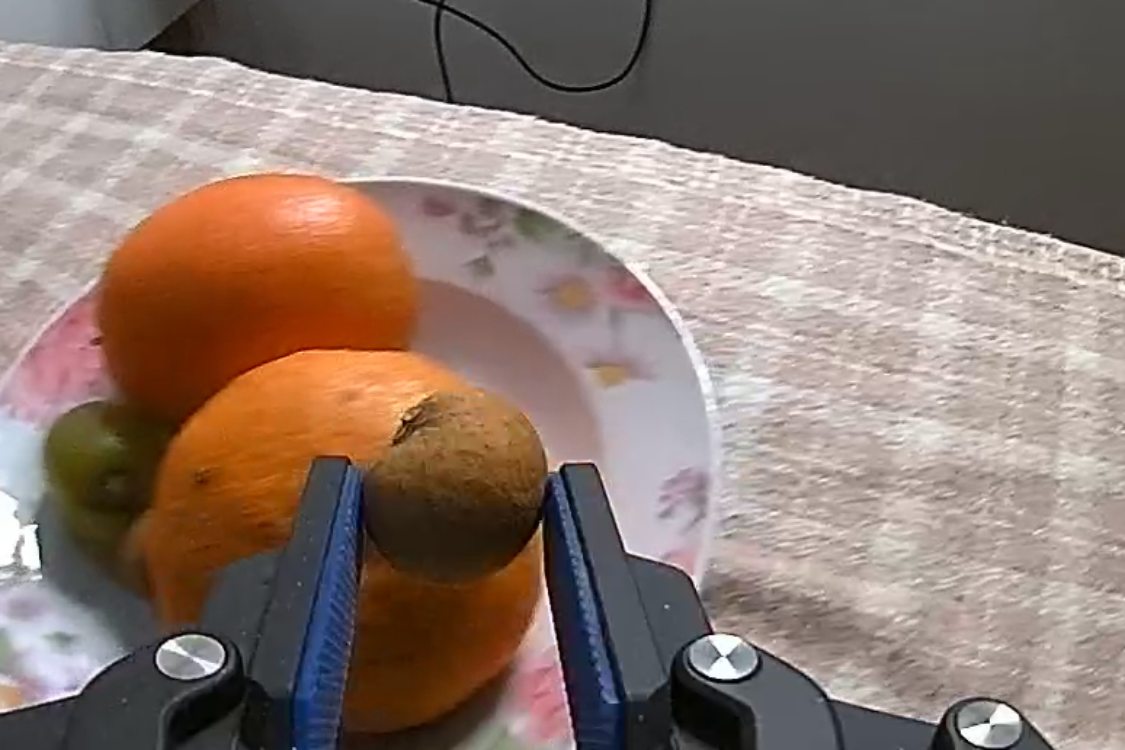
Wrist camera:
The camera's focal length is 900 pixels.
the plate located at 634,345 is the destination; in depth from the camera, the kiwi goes farther
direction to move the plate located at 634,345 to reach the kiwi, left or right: left
